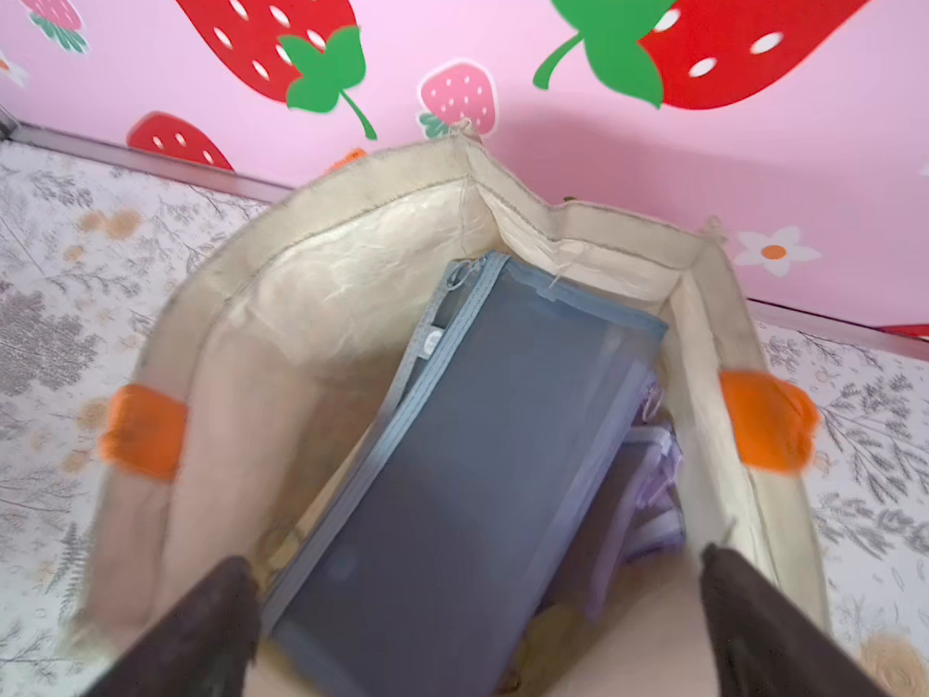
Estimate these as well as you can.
the pencil pouch at [464, 481] distance to camera: 0.30 m
remaining fingertip advance to the canvas bag at [359, 236]: 0.23 m
lateral correction for the canvas bag at [359, 236]: Left
